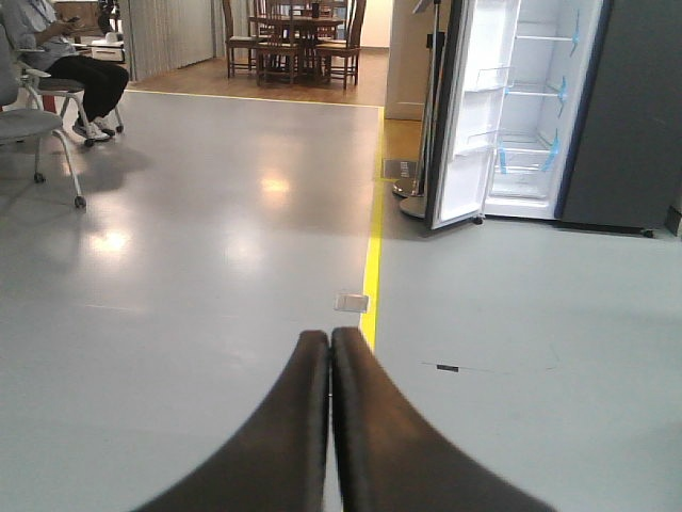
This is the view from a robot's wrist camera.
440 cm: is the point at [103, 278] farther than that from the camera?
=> nope
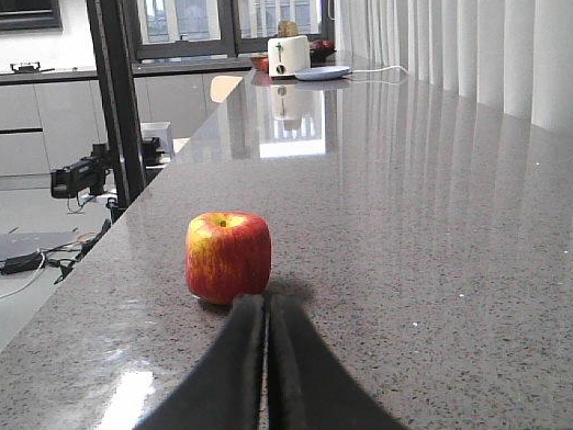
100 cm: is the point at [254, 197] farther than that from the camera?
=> nope
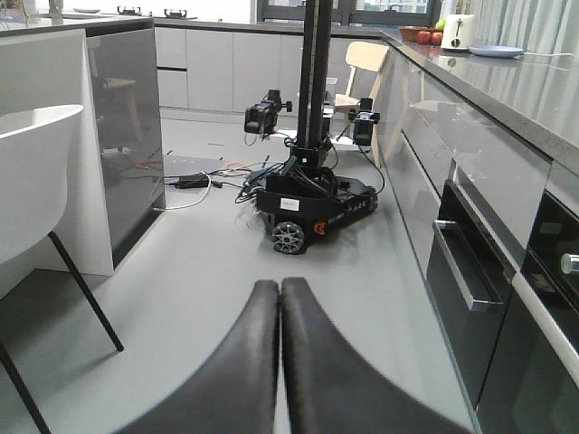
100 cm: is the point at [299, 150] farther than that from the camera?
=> yep
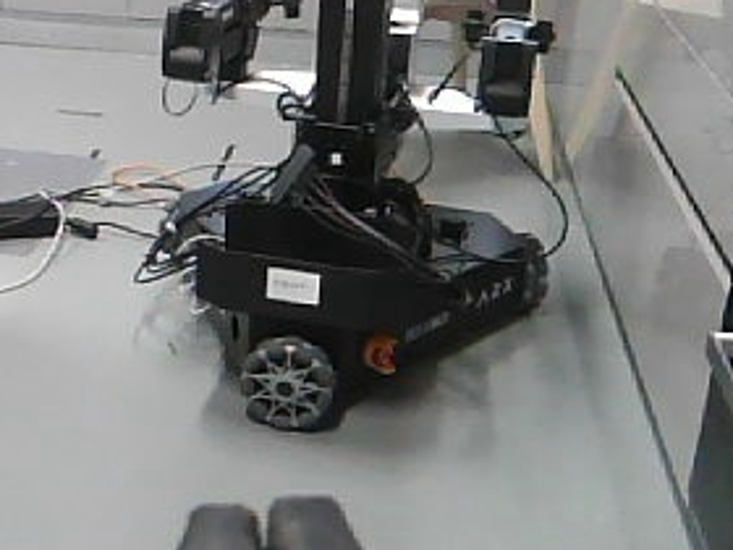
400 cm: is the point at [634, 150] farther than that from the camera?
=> nope
